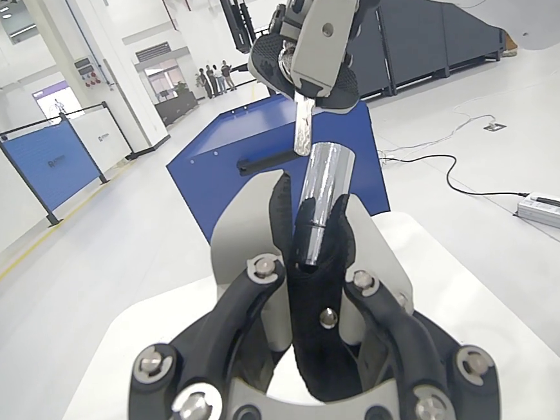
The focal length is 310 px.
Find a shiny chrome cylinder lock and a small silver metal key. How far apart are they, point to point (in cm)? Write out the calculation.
Shiny chrome cylinder lock: at (320, 180), depth ≈ 12.5 cm
Small silver metal key: at (302, 130), depth ≈ 14.5 cm
Offset across the image ≈ 2.7 cm
Depth offset = 14.5 - 12.5 = 2.0 cm
Straight-line distance = √(offset across the image² + depth offset²) = √(2.7² + 2.0²) = 3.4 cm
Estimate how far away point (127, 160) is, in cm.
586.4
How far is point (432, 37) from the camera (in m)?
3.860
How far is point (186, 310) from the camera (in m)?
0.527
